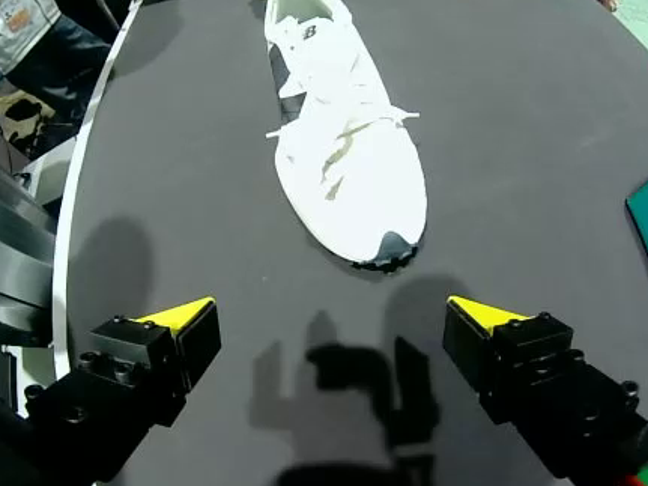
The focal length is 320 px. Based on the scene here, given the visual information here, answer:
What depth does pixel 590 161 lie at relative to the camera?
0.237m

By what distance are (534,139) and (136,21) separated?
0.761m

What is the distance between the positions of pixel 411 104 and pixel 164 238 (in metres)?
0.279

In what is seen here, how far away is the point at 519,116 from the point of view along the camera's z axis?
0.267m

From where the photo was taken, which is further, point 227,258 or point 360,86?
point 227,258

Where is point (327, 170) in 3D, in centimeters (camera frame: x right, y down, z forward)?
(0.2, -4.7, 20.3)

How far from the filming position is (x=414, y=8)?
1.130ft

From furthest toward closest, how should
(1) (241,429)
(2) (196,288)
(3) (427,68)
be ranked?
(3) (427,68)
(2) (196,288)
(1) (241,429)

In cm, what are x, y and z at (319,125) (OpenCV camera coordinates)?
(-0.3, -7.7, 20.0)

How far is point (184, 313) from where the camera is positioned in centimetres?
9.9

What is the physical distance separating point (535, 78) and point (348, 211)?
0.299 metres

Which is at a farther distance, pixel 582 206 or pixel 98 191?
pixel 98 191

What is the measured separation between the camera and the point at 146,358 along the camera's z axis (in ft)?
0.224

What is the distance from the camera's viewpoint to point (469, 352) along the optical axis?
94mm

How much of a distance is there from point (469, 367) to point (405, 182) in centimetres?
13.3

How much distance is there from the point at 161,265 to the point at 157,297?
0.031 meters

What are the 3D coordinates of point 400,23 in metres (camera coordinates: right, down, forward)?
(0.102, -0.283, 0.336)

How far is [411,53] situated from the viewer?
1.029ft

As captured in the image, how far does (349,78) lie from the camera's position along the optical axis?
0.672 ft

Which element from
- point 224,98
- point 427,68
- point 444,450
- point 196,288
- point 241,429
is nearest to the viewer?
point 444,450

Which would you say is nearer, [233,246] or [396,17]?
[233,246]

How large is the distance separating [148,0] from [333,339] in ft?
2.693

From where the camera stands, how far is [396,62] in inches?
12.27
